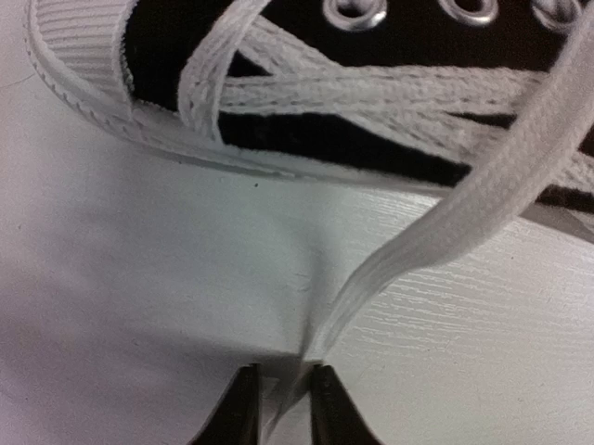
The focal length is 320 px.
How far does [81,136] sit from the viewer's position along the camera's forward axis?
0.287 feet

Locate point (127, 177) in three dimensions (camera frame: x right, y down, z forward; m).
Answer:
(-0.050, -0.012, 0.089)

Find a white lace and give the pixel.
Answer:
(445, 222)

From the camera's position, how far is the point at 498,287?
0.09 m

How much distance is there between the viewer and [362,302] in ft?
0.30

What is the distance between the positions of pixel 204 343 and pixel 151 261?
31 millimetres

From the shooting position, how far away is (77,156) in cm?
8.8

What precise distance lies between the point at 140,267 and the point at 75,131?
52mm

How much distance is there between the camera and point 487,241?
0.286ft

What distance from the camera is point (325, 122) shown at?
42 mm

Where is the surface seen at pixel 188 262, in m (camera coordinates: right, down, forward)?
(-0.030, 0.014, 0.091)

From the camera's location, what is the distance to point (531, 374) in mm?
93

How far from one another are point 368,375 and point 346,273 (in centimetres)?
3.8

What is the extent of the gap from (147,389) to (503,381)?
0.14 meters

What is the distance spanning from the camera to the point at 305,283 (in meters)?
0.09
